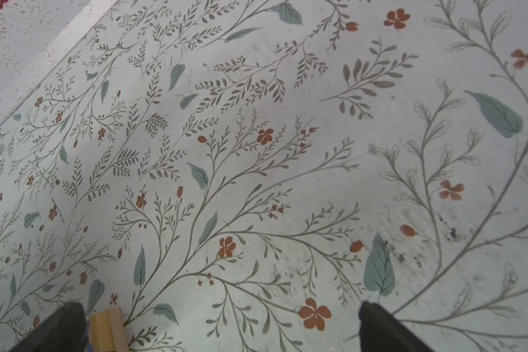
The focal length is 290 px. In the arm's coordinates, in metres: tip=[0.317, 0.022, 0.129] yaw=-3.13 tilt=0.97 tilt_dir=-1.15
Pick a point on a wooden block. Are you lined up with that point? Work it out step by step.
Wooden block: at (105, 333)
Going straight down, the gripper lands at: (310, 302)
Gap right in the picture ≈ -0.163 m
Gap up in the picture ≈ -0.024 m
Picture right, in the arm's axes = (cos(yaw), sin(yaw)) = (cos(-3.13), sin(-3.13)) = (-1.000, -0.012)
Picture up, in the arm's axes = (-sin(yaw), cos(yaw)) = (0.012, -1.000)
Move = gap right × picture right + gap up × picture up = -0.163 × (-1.000, -0.012) + (-0.024) × (0.012, -1.000) = (0.163, 0.026) m
New position = tip + move = (0.317, 0.022) + (0.163, 0.026) = (0.480, 0.048) m
Length of the move = √(0.163² + 0.026²) = 0.165 m
Lined up (within 0.02 m)? 0.165 ≥ 0.02, so no
